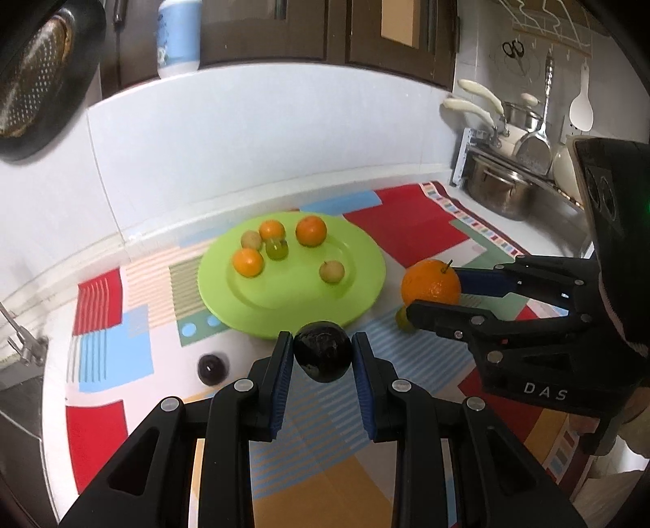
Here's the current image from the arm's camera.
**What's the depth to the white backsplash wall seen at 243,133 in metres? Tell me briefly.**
0.283 metres or so.

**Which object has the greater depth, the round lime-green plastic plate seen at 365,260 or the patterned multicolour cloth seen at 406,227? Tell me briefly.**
The more distant is the patterned multicolour cloth.

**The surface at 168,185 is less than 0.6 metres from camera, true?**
yes

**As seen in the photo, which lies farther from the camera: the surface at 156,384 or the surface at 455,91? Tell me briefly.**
My answer is the surface at 455,91.

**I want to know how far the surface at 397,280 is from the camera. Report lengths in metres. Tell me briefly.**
Roughly 0.291 metres from the viewpoint.

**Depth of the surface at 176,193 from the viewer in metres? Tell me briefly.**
It's 0.284 metres away.

